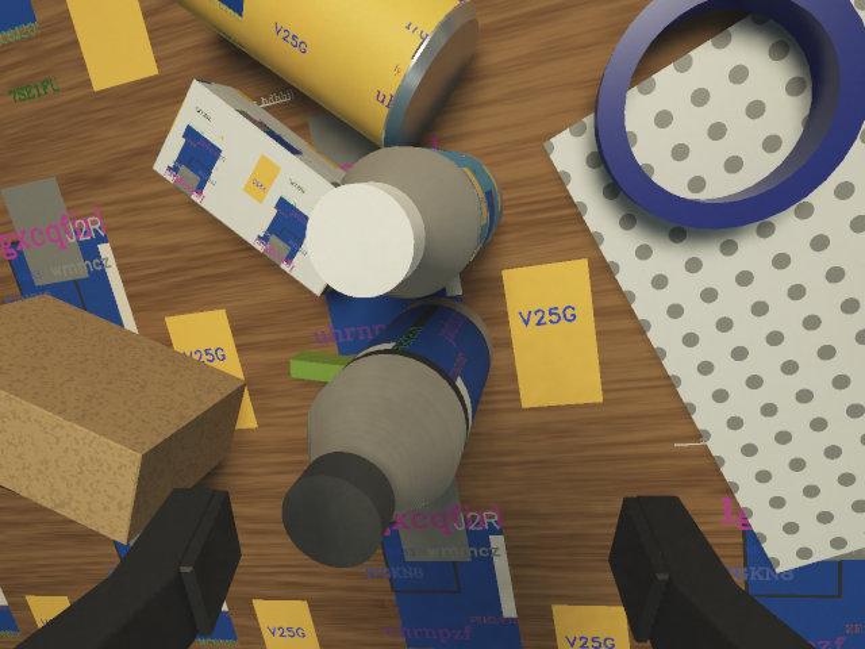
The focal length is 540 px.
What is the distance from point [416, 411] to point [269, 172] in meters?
0.14
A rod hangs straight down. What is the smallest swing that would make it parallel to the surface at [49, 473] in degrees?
90
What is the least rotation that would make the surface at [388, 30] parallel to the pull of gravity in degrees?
79
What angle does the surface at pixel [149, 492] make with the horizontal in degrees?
90
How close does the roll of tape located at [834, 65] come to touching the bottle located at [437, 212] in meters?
0.05
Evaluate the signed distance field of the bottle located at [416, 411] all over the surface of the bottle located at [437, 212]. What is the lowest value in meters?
0.02
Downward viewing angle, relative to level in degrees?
69
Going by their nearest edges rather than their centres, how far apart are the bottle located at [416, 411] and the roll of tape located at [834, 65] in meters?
0.09
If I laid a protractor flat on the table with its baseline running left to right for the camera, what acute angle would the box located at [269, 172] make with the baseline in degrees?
36
